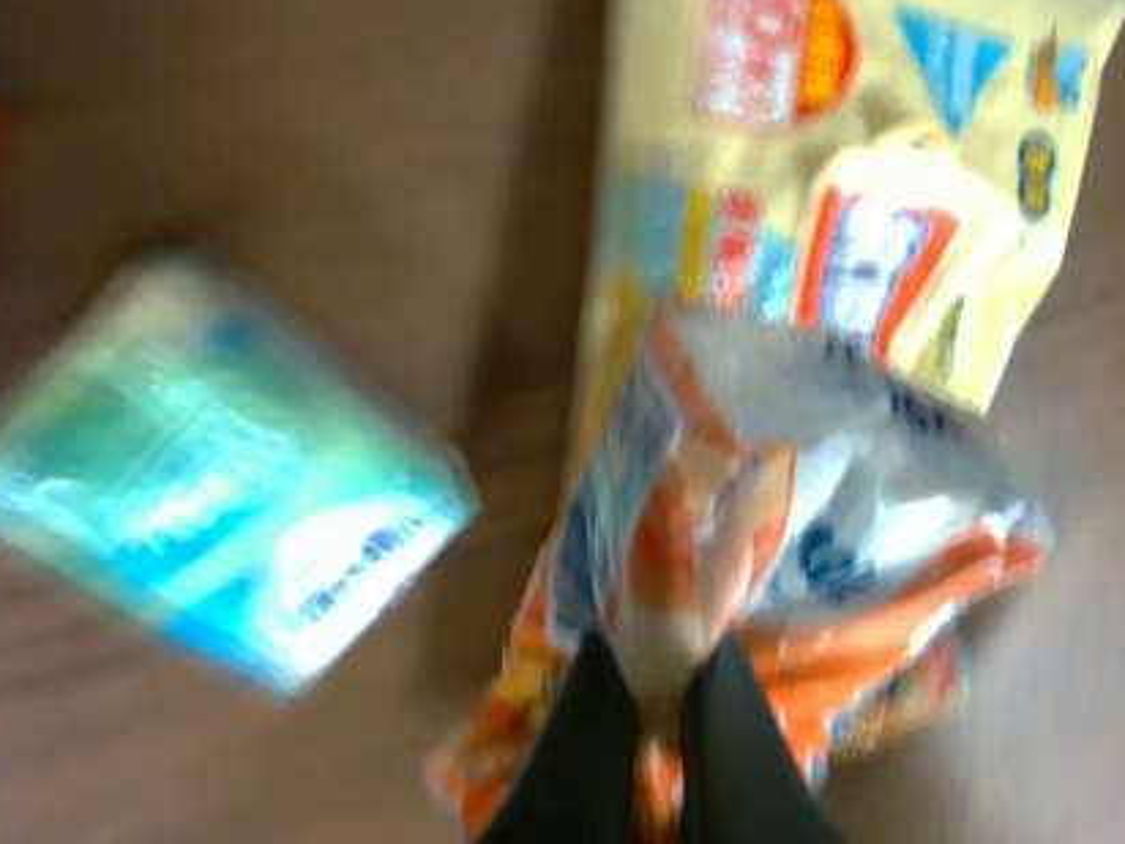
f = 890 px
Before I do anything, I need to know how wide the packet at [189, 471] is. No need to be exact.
8 cm
